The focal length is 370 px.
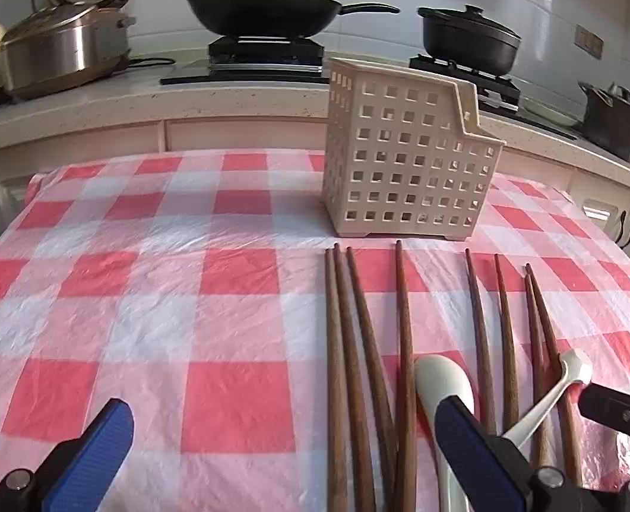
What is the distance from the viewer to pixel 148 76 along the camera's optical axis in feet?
1.91

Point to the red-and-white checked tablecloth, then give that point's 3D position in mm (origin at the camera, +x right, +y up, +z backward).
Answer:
[168,325], at (-92, -42, -215)

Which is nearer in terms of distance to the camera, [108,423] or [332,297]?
[108,423]

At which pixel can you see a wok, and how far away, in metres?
(263,13), 0.553 metres

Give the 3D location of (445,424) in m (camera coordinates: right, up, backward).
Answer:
(0.044, -0.054, -0.106)

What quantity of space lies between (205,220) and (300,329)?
158 mm

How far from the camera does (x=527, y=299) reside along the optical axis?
27.8 centimetres

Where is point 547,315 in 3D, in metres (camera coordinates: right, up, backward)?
(0.195, -0.043, -0.259)

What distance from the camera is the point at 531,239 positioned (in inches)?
14.92

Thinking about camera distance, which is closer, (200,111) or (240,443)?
(240,443)

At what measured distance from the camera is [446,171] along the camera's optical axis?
0.30 metres

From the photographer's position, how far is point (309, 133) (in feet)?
1.62

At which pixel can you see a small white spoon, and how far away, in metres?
[453,503], 0.134 metres

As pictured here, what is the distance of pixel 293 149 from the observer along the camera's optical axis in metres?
0.51

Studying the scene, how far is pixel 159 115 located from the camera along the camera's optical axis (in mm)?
431

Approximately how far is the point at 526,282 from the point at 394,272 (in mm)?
133

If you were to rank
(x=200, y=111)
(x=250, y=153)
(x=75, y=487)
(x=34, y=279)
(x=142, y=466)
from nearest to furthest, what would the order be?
(x=75, y=487), (x=142, y=466), (x=34, y=279), (x=200, y=111), (x=250, y=153)

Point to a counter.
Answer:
[108, 105]

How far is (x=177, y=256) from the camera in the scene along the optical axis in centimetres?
27.5

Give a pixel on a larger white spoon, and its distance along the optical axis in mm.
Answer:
(548, 402), 172 mm

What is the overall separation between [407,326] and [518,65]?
4.140 ft

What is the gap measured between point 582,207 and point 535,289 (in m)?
0.56

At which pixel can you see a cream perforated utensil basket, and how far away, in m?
(405,164), 0.289 m
